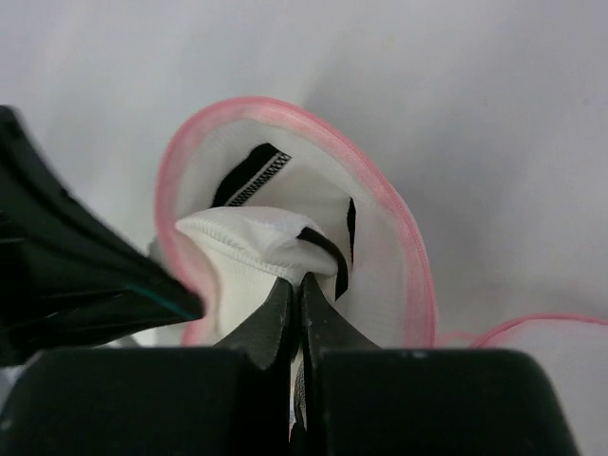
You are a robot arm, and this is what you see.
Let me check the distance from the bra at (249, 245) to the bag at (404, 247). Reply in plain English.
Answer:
My estimate is 62 mm.
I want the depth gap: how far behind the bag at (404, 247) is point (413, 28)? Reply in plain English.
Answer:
Point (413, 28) is 87 mm farther back.
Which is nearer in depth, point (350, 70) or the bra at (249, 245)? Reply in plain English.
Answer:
The bra at (249, 245) is closer.
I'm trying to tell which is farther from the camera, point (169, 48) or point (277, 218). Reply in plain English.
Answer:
Point (169, 48) is further.
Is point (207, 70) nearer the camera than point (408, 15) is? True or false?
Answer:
False.
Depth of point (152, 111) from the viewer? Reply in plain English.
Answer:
I'd estimate 327 mm.
